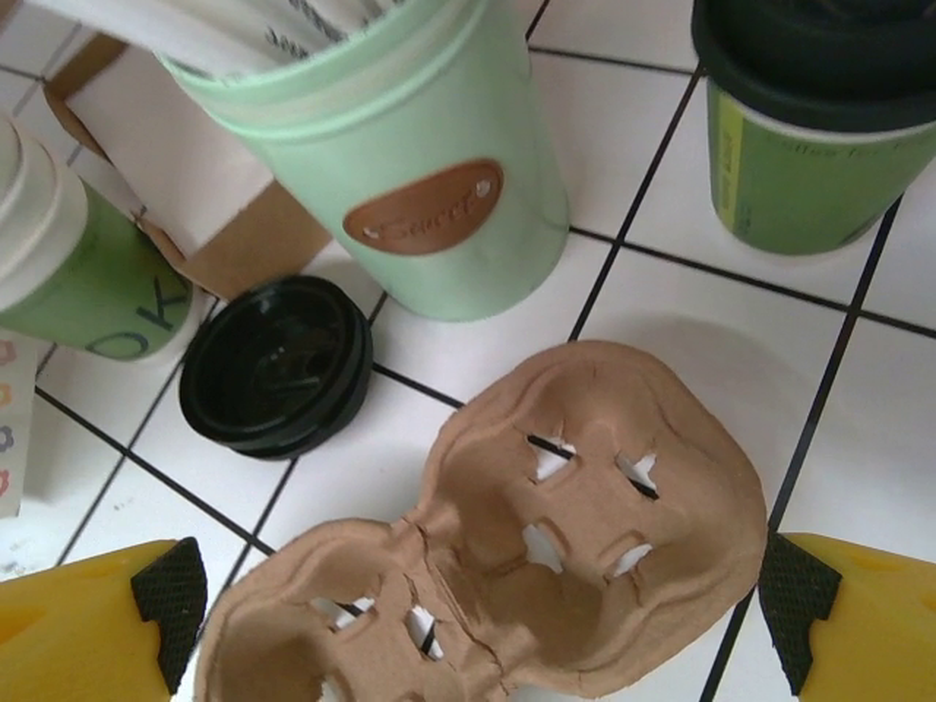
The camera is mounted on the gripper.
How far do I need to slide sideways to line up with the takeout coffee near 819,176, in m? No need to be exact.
Right by 0.10 m.
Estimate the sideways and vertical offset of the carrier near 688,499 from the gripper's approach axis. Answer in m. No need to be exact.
Right by 0.08 m / down by 0.07 m.
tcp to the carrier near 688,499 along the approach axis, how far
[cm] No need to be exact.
10 cm.
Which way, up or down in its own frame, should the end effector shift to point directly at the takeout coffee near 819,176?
Up.
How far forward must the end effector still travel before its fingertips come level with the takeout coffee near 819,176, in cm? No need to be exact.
11 cm.
